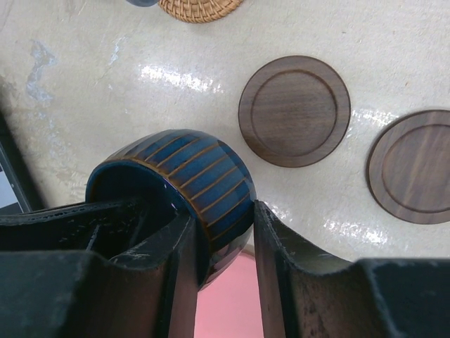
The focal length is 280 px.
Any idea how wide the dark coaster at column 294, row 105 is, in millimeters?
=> About 88mm.
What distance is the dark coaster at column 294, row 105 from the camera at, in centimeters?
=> About 22.4cm.
